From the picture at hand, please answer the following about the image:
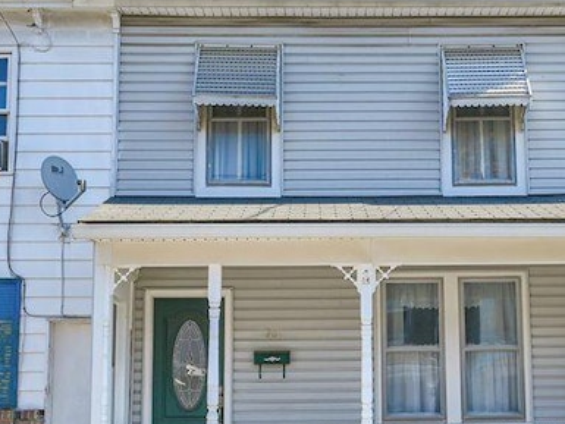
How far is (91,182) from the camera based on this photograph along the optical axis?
11431mm

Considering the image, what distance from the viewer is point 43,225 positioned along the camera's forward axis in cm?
1127

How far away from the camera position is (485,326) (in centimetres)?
1133

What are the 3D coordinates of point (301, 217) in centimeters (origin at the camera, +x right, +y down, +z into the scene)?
(20, 6, 979)

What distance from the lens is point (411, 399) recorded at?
1120cm

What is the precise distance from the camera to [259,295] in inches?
452

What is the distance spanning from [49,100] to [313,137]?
9.92 feet

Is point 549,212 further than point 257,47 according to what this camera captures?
No

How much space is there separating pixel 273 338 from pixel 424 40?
3.93m

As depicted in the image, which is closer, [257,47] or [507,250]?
[507,250]

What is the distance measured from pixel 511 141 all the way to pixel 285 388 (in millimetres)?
3888

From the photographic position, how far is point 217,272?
10072 mm

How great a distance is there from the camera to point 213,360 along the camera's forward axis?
32.3 ft

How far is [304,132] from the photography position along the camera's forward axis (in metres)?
11.7

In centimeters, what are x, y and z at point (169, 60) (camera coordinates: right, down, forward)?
(-130, -174, 1185)

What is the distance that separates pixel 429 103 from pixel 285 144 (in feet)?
5.74

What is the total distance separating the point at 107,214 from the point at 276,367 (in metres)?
2.69

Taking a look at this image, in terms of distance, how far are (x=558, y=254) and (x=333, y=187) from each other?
2783 mm

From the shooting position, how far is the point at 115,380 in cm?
1088

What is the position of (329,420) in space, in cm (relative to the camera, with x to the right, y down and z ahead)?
(54, 237, 1114)
